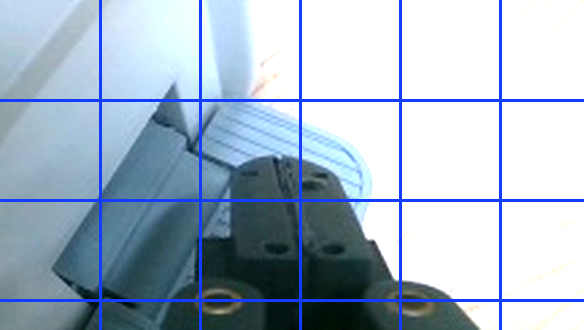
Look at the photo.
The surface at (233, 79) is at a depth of thirteen centimetres.
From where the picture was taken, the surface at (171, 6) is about nine centimetres away.
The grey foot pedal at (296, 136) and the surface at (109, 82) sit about five centimetres from each other.
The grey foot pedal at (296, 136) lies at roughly twelve centimetres from the camera.
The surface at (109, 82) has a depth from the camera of eight centimetres.
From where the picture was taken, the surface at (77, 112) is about eight centimetres away.
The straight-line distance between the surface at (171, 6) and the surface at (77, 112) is two centimetres.
